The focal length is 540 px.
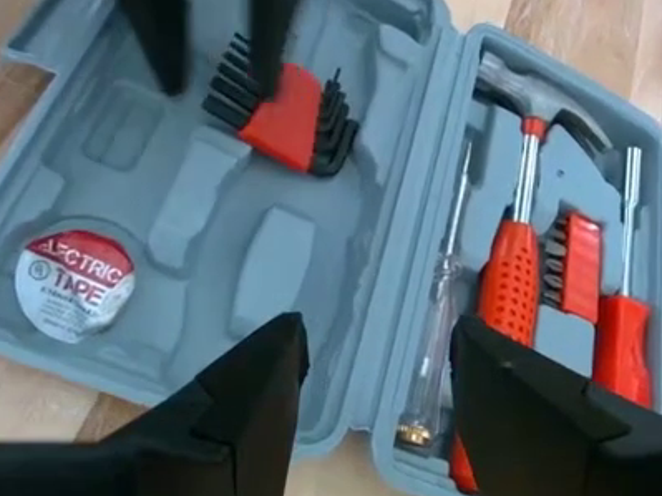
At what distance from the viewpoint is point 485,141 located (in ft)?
0.773

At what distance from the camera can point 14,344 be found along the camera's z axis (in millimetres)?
152

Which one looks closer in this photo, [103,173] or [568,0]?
[103,173]

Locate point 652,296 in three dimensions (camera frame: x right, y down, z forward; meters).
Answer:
(0.148, 0.022, 0.246)

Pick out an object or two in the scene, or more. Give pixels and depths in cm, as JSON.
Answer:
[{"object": "open tool case", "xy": [213, 209], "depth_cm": 19.0}]

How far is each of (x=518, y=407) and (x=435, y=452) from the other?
124 mm

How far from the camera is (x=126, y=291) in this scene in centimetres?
17.1

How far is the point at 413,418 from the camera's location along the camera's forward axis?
185 mm

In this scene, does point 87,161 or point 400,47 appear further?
point 400,47

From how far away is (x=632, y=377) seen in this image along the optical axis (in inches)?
8.66

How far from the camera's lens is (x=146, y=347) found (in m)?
0.170

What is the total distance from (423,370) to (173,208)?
0.341 ft

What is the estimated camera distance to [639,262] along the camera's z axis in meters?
0.253

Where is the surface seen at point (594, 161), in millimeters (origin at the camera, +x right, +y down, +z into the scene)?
(129, -42, 261)

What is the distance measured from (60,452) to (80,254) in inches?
5.80

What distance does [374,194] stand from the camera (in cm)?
20.9

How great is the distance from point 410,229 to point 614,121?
0.144 meters

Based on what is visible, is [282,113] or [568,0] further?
[568,0]
